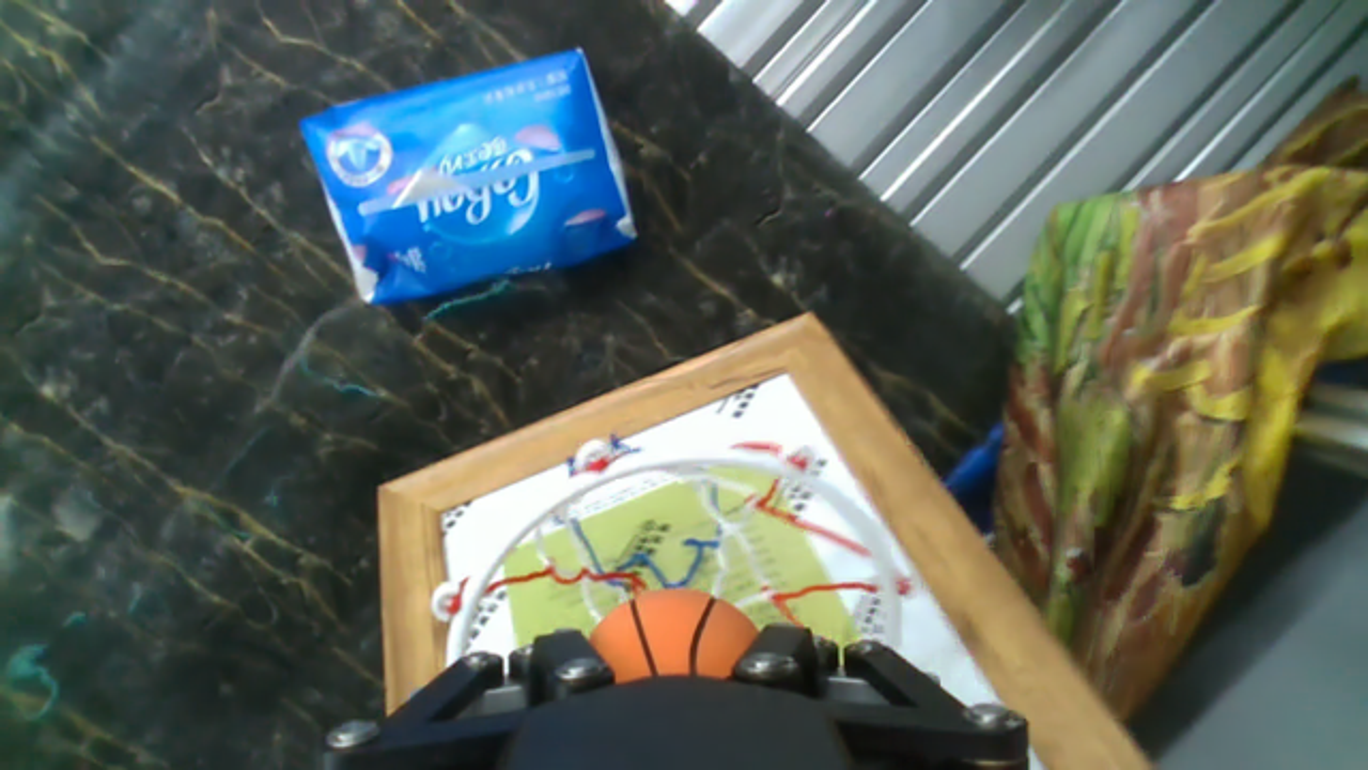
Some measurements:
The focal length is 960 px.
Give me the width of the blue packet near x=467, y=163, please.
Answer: Approximately 9.5 centimeters.
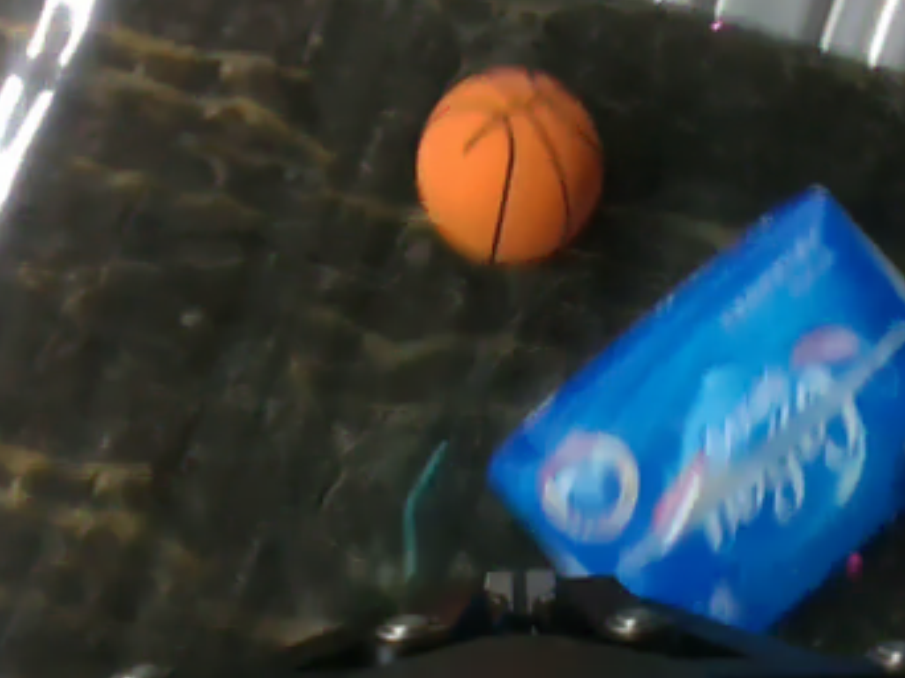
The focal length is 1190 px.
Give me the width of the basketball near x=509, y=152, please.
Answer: Approximately 5.8 centimeters.
